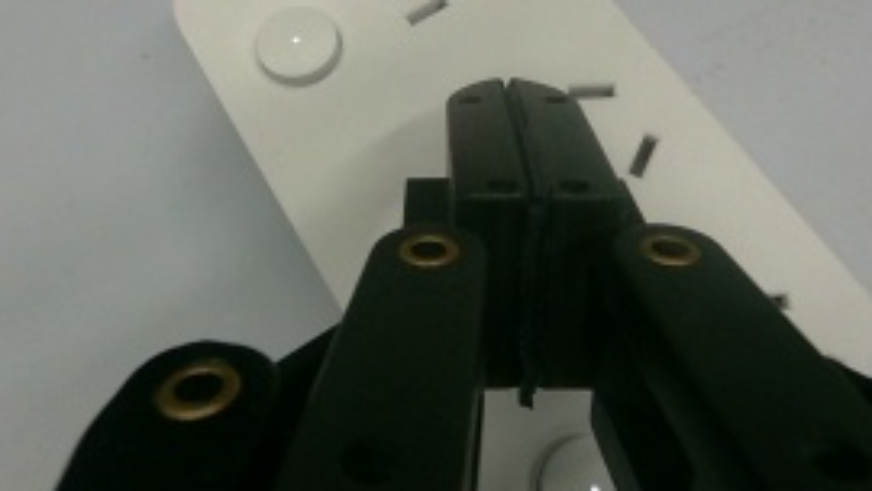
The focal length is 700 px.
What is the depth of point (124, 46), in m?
0.164
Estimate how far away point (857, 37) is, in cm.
15.8
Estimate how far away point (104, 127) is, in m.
0.156
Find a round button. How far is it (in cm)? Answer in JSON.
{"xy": [295, 40], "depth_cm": 12.5}
